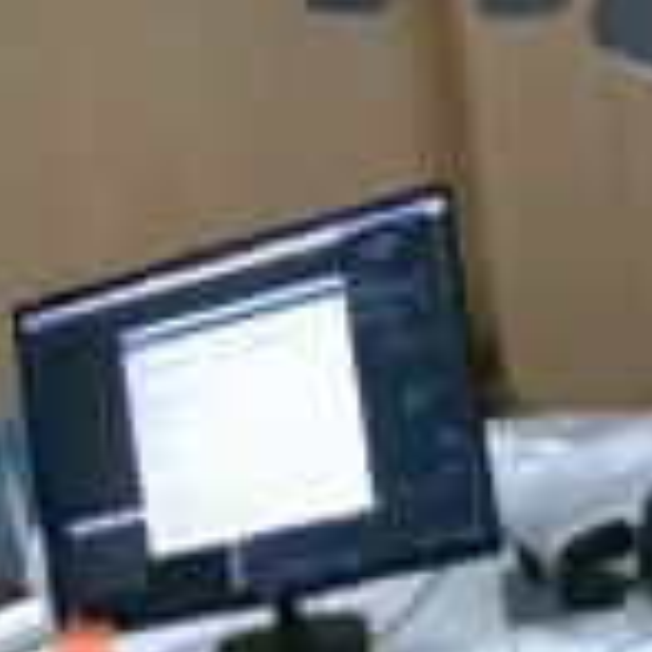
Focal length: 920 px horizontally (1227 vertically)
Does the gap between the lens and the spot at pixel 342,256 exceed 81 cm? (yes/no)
Yes.
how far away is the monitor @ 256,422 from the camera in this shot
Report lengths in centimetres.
Roughly 107.7 cm.
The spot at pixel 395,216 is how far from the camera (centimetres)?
The camera is 106.6 cm from the spot at pixel 395,216.
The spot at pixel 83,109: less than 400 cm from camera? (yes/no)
Yes.
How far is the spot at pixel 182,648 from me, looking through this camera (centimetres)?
Looks like 121.7 cm.
